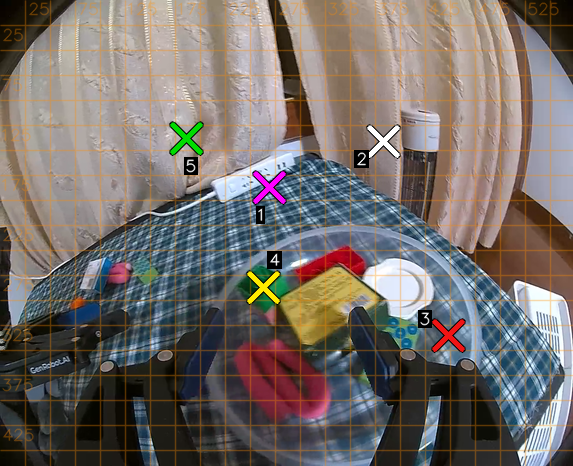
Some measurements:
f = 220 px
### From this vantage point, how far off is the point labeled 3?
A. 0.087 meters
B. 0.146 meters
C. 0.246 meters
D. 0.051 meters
B. 0.146 meters

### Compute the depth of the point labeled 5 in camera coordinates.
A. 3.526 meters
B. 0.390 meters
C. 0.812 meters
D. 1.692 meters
B. 0.390 meters

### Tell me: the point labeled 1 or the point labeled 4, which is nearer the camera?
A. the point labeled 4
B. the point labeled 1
A. the point labeled 4

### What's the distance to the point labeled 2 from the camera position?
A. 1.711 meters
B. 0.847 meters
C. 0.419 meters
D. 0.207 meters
C. 0.419 meters

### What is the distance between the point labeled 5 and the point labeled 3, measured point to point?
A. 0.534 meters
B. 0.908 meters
A. 0.534 meters

